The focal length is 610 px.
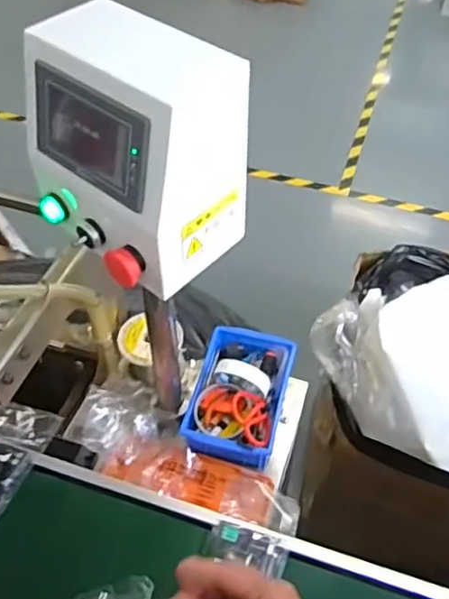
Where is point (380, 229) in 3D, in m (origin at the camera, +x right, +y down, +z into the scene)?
(0.604, -0.271, 2.324)

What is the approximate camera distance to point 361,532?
1411mm

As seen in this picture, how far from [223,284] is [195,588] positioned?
2.070 m

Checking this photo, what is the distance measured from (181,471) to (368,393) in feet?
1.303

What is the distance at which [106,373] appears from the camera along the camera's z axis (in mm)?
940

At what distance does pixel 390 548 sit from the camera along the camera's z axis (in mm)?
1418

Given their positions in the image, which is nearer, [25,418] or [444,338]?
[25,418]

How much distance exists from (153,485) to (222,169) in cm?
50.1

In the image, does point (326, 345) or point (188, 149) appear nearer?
point (188, 149)

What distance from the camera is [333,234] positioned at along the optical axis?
94.31 inches

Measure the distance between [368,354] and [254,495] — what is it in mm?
410

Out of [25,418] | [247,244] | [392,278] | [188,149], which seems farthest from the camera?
[247,244]

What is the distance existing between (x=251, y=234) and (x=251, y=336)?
1.522 m

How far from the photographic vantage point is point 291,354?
3.067 feet

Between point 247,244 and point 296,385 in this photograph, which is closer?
point 296,385

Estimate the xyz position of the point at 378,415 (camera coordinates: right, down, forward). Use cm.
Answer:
(27.8, 20.9, 109.2)

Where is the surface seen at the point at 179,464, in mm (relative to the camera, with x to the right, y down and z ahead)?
(-63, 234, 874)

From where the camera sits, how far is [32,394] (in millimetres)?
1192

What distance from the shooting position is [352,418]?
1089mm

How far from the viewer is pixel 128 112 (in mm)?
474

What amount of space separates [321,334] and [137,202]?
28.42 inches

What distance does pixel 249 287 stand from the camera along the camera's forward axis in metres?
2.507

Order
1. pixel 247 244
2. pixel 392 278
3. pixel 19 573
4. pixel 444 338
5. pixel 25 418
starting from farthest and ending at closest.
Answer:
pixel 247 244 > pixel 392 278 > pixel 444 338 > pixel 25 418 > pixel 19 573
